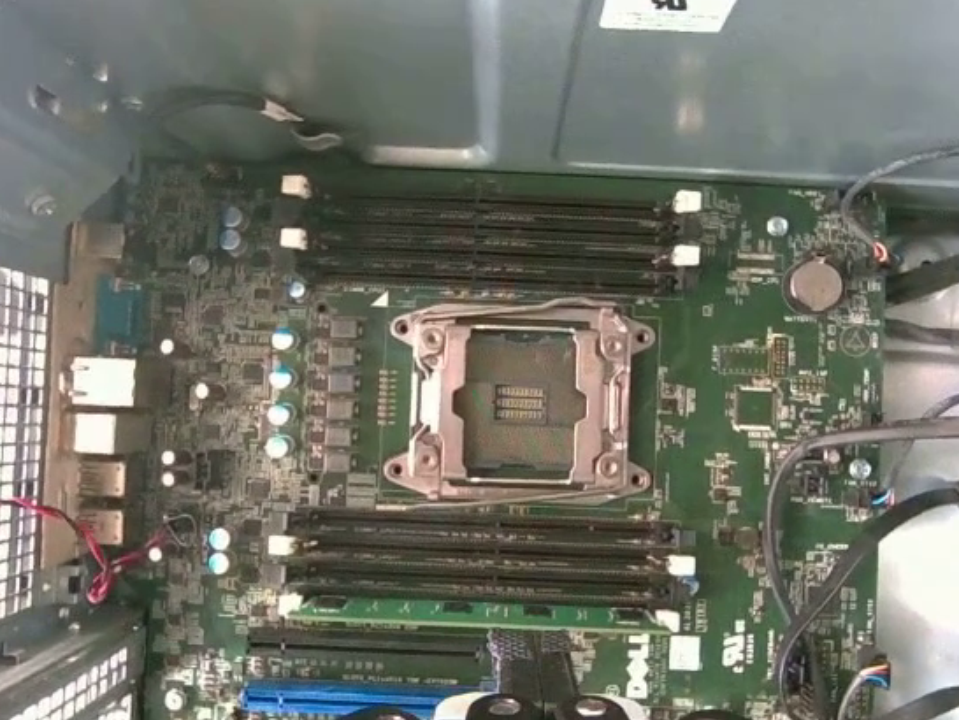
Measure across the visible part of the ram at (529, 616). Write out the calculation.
Actual size ≈ 12.9 cm
Edge pixels: (296, 608), (656, 621)
Size in pixels = √((656 - 296)² + (621 - 608)²) = 360 px
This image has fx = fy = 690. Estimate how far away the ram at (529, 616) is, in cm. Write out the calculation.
Depth = focal length × actual size / size in pixels = 690 × 12.9 / 360 = 24.7 cm
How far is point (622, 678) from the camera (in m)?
0.272
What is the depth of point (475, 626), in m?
0.242
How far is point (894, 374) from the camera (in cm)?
29.2
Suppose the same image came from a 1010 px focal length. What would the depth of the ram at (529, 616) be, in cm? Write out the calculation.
Depth = focal length × actual size / size in pixels = 1010 × 12.9 / 360 = 36.2 cm
